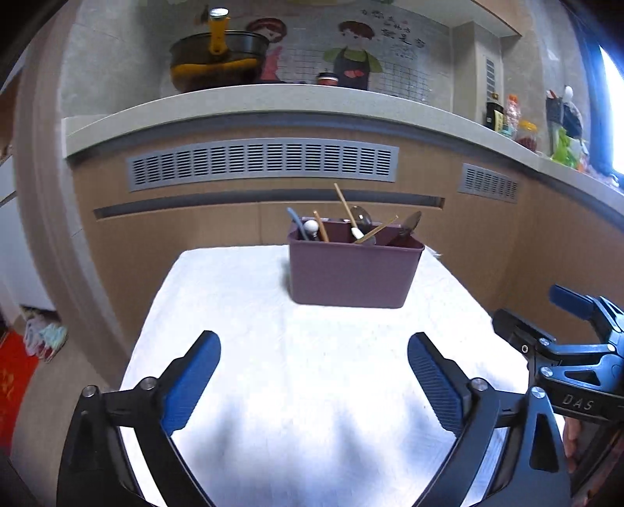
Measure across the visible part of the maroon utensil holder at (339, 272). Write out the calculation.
True span ≈ 17.5 cm
Edge pixels: (289, 260), (416, 267)
Span in pixels = sqrt((416 - 289)^2 + (267 - 260)^2) = 127 px
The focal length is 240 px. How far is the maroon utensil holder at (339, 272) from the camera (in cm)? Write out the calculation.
Distance from the camera = focal length * true span / span in pixels = 240 * 17.5 / 127 = 33.1 cm
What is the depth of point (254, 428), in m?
0.18
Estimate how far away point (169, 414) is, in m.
0.06
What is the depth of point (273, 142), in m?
0.41
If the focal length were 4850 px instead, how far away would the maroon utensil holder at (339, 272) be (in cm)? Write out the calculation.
Distance from the camera = focal length * true span / span in pixels = 4850 * 17.5 / 127 = 668.3 cm
